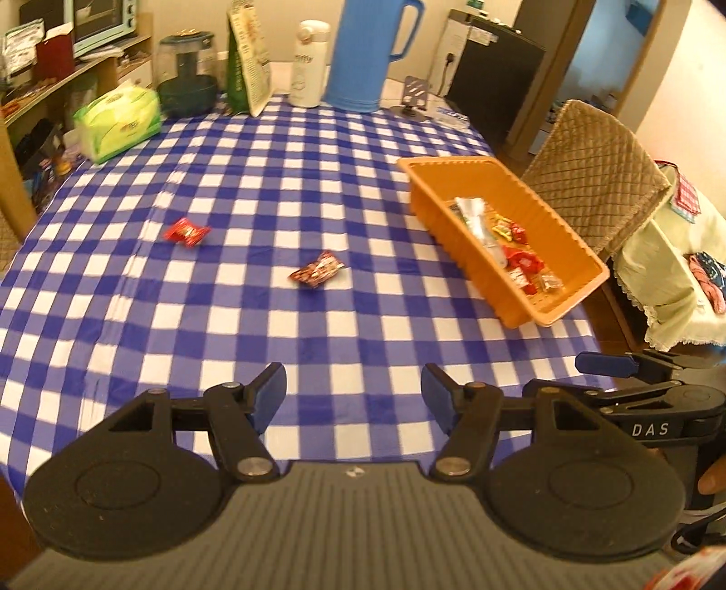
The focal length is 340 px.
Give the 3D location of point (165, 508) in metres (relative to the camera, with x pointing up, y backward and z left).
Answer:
(-0.039, -0.043, 0.033)

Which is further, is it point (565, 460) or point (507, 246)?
point (507, 246)

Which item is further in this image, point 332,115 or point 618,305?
point 618,305

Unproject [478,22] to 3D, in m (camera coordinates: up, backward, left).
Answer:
(0.859, -0.796, -0.403)

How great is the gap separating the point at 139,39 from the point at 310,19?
71.9 cm

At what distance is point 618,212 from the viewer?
684mm

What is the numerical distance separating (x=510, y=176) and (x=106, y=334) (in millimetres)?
581

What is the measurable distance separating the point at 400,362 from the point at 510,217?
333 mm

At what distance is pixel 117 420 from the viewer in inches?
2.59

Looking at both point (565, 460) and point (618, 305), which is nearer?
point (565, 460)

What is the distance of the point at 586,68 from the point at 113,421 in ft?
16.332

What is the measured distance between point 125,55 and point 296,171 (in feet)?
4.113

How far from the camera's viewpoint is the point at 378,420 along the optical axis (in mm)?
267

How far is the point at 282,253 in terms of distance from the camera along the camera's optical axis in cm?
36.2

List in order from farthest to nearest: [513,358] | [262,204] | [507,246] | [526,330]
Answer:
[507,246] → [262,204] → [526,330] → [513,358]

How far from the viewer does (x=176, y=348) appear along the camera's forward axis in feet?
0.877

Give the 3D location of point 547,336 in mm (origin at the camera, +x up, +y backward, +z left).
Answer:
(-61, -370, -240)

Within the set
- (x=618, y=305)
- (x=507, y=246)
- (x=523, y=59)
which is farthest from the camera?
(x=618, y=305)

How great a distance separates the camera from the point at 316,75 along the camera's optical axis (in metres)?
0.576

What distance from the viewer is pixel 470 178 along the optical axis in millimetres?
497

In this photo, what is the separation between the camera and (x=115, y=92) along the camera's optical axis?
1.270ft

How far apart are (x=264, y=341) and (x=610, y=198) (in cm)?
92.9

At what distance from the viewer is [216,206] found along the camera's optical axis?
391 mm
